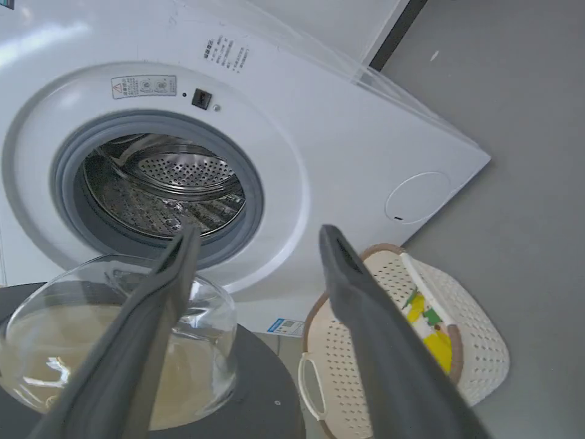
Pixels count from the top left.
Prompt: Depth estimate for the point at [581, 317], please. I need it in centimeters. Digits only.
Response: 38.5

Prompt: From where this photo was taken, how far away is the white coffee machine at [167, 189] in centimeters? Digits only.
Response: not found

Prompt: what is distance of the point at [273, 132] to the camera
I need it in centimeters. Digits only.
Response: 41.8

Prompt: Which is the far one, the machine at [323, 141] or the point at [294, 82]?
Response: machine at [323, 141]

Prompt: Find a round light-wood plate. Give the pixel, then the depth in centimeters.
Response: not in view

